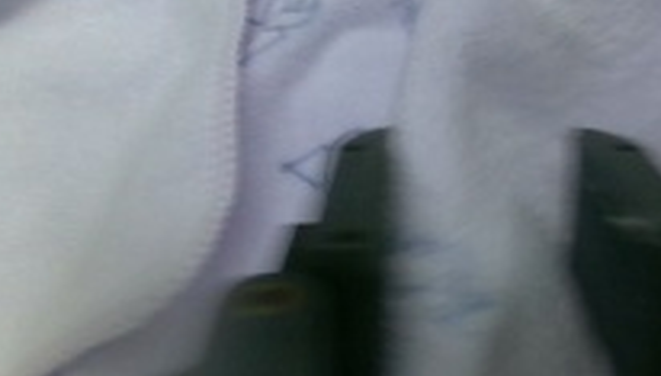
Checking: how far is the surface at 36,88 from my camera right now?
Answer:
8.6in
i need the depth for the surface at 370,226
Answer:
3.1in
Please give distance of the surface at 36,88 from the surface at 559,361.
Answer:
6.9in
